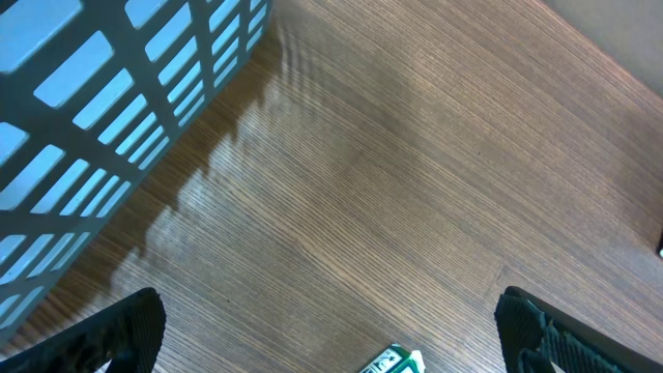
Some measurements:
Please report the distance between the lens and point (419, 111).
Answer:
317 millimeters.
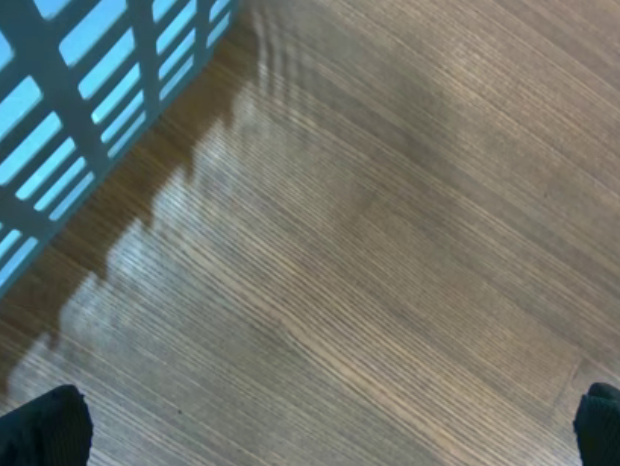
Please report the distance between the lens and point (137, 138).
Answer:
258 millimeters.
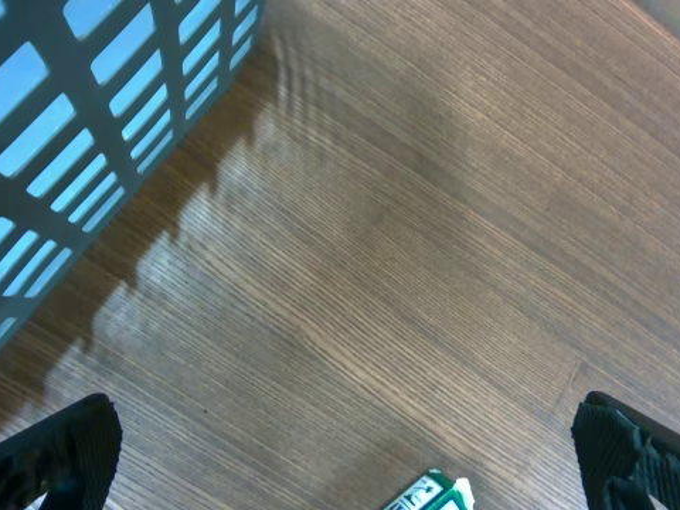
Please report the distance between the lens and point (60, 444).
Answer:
78 millimeters.
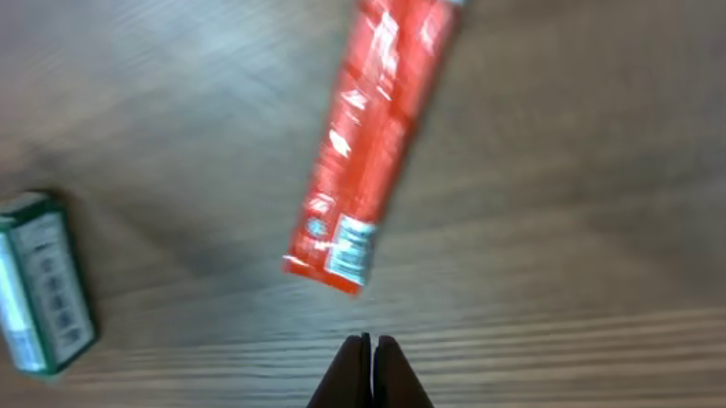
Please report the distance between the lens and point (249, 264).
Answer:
211 millimeters.
